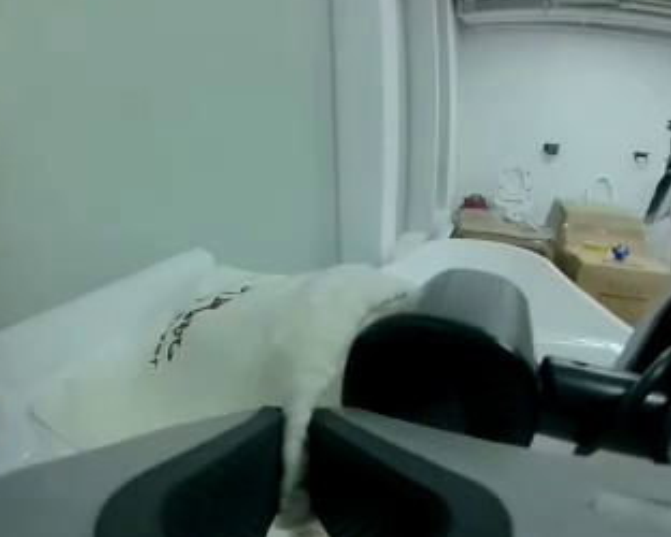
how far away is the surface at x=553, y=117 from the camera in this shot
In cm, please.
Around 308.8 cm

Is it the surface at x=312, y=134 or the surface at x=132, y=28 that's farther from the camera?
The surface at x=312, y=134

The surface at x=510, y=200 or the surface at x=177, y=263, which one's closer?
The surface at x=177, y=263

In three-dimensional space, how far apart are the surface at x=310, y=207 and the surface at x=553, y=117? In cm, please.
Around 358.0 cm

Work out how far the surface at x=465, y=239 is from the camera's viewpoint. In cm, please.
Around 167.2 cm

What's the distance from my viewpoint to the surface at x=310, y=207? In cm, please.
Around 98.8 cm

